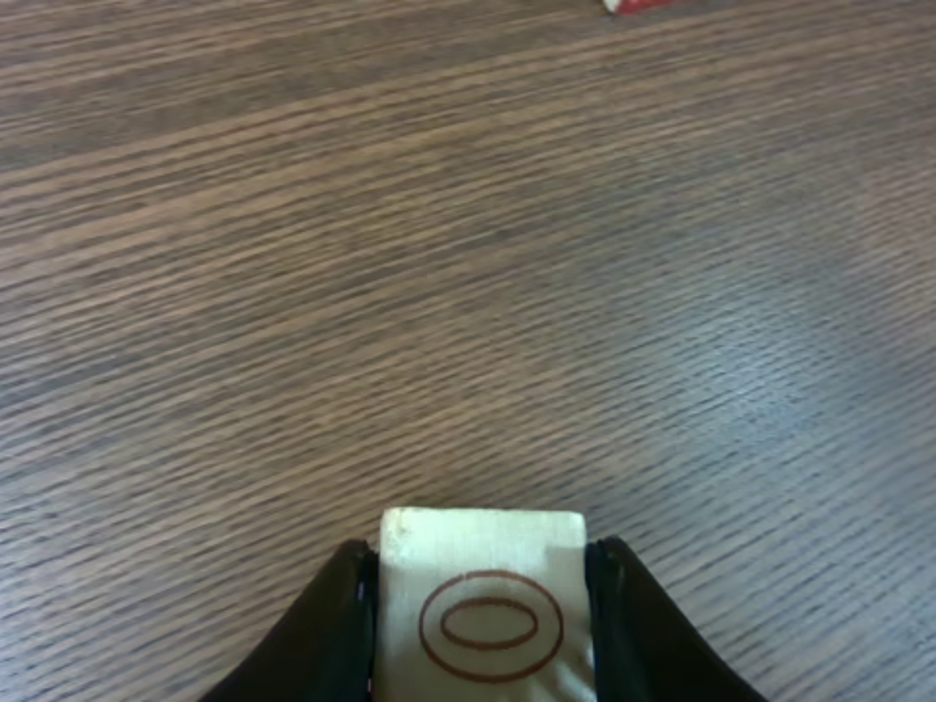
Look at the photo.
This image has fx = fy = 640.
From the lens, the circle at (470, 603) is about 9 cm away.
